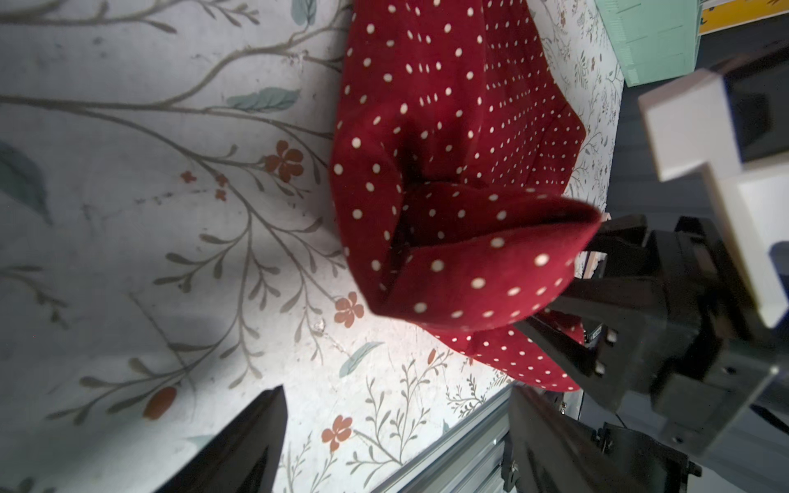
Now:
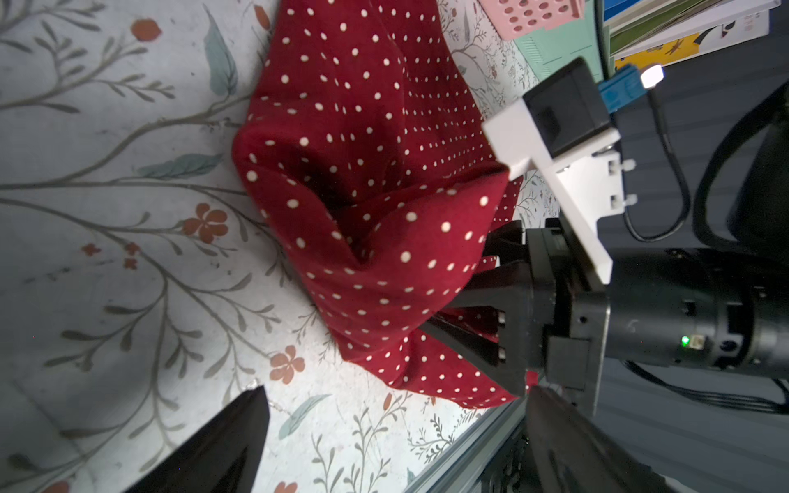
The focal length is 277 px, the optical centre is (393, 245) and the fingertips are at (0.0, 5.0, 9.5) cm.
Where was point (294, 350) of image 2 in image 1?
[355, 296]
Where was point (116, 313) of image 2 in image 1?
[209, 241]
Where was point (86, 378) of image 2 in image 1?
[186, 299]
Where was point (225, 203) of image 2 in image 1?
[302, 142]
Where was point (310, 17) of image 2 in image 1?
out of view
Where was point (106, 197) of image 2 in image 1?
[200, 126]
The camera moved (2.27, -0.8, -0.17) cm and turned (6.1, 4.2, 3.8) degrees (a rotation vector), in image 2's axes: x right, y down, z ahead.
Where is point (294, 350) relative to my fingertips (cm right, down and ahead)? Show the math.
In image 1: (355, 296)
Lens distortion: small
Without the rotation = (355, 296) rotated by (-6.1, -4.2, -3.8) degrees = (337, 331)
Disparity in x = 337 - 294 = 43 px
Pixels from centre = 337 - 393 = -56 px
Depth = (focal length * move right - pixels from centre * move ahead) / disparity = (277 * 2.27 - (-56) * (-0.17)) / 43 = (628.79 - 9.52) / 43 = 619.27 / 43 = 14.4 cm
Right of the camera ~ -5.2 cm
Down from the camera ~ 5.1 cm
From the fingertips = (right, down, depth) - fingertips = (-5.2, 5.1, 14.4) - (0.0, 5.0, 9.5) = (-5.2, 0.1, 4.9) cm
Is that point where the fingertips would close? no
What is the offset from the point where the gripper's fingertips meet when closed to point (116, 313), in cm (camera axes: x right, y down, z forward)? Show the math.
In image 1: (209, 241)
Lens distortion: small
Without the rotation = (209, 241) rotated by (-6.1, -4.2, -3.8) degrees = (178, 285)
Disparity in x = 178 - 116 = 62 px
Pixels from centre = 178 - 393 = -215 px
Depth = (focal length * move right - pixels from centre * move ahead) / disparity = (277 * 2.27 - (-215) * (-0.17)) / 62 = (628.79 - 36.55) / 62 = 592.24 / 62 = 9.6 cm
Right of the camera ~ -9.7 cm
Down from the camera ~ 2.2 cm
From the fingertips = (right, down, depth) - fingertips = (-9.7, 2.2, 9.6) - (0.0, 5.0, 9.5) = (-9.7, -2.8, 0.1) cm
Is that point where the fingertips would close? no
